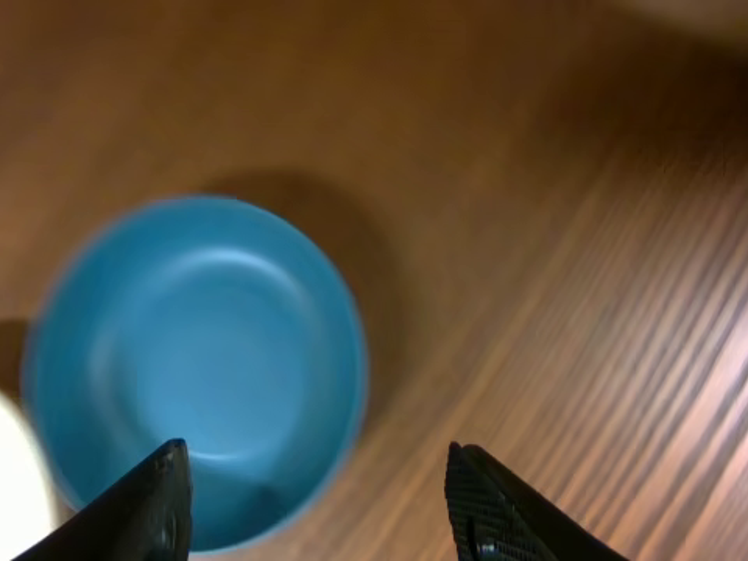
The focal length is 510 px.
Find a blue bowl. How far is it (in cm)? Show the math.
Location: (197, 342)
Edge pixels: (42, 312), (359, 428)
Apparent size = sqrt((359 - 42)**2 + (428 - 312)**2) = 338 px
Actual size ~ 20.5 cm
Distance from the camera = focal length * actual size / apparent size = 510 * 20.5 / 338 = 30.9 cm
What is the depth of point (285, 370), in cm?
32.7
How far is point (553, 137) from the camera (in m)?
0.329
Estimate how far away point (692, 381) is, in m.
0.292
